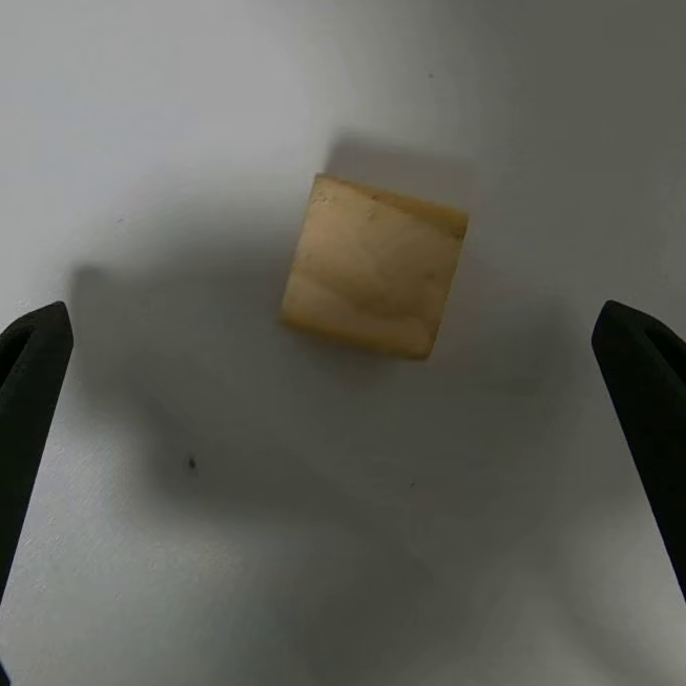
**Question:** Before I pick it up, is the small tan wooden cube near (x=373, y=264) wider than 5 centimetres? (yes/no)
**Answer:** no

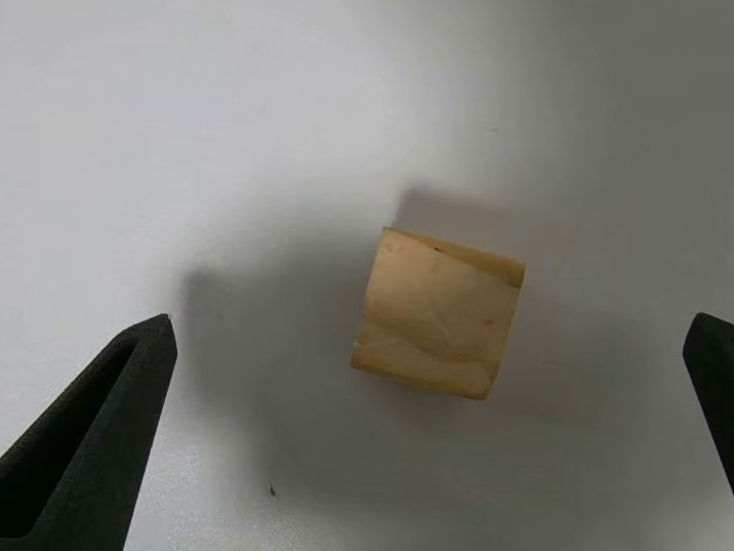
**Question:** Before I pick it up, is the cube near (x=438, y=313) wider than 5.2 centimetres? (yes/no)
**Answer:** no

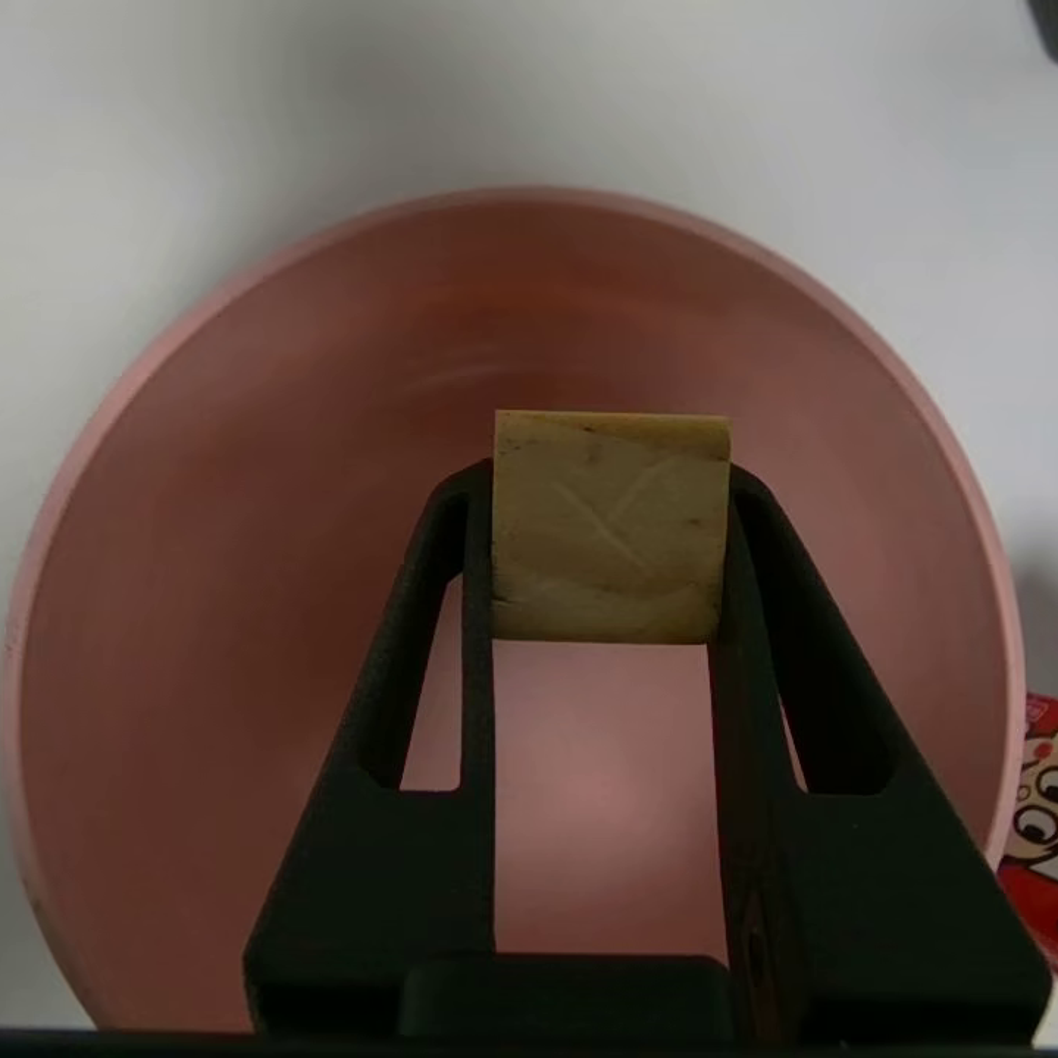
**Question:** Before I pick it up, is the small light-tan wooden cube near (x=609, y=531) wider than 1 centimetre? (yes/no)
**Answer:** yes

